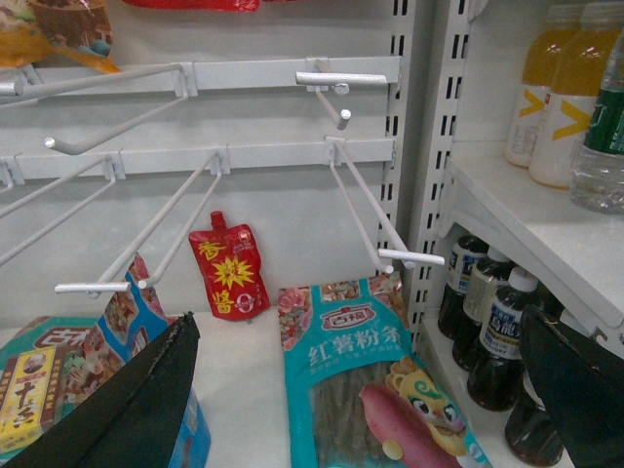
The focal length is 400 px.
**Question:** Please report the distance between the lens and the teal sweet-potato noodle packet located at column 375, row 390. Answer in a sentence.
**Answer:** The distance between the lens and the teal sweet-potato noodle packet located at column 375, row 390 is 44.2 cm.

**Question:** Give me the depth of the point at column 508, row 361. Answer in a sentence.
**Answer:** The z-distance from the camera to the point at column 508, row 361 is 48.8 cm.

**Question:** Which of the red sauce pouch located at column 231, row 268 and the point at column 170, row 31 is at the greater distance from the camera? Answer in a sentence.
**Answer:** For the red sauce pouch located at column 231, row 268 versus the point at column 170, row 31, the deeper object is the red sauce pouch located at column 231, row 268.

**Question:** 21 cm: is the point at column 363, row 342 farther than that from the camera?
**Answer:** Yes.

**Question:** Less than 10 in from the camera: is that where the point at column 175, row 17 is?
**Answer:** No.

